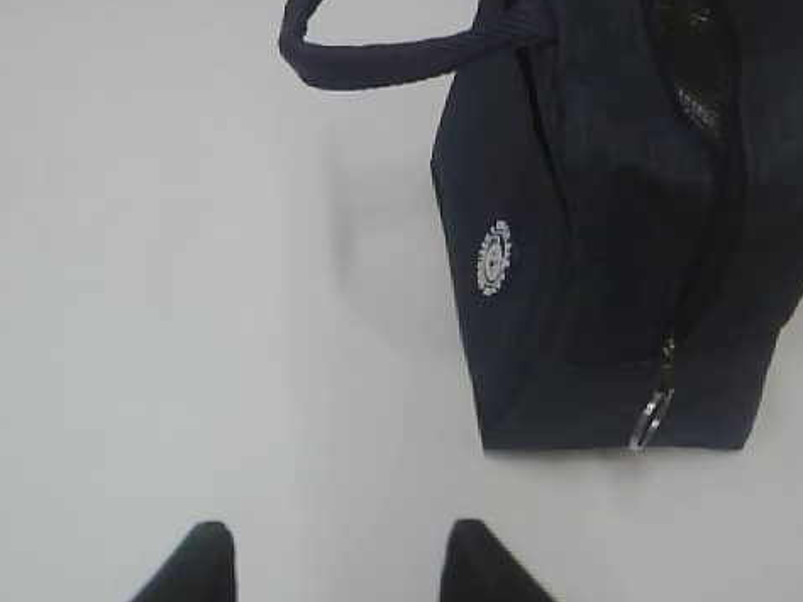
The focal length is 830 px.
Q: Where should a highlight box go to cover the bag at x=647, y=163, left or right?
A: right
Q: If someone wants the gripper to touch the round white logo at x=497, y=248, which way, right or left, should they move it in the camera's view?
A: right
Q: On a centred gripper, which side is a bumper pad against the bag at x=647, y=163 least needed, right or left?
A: left
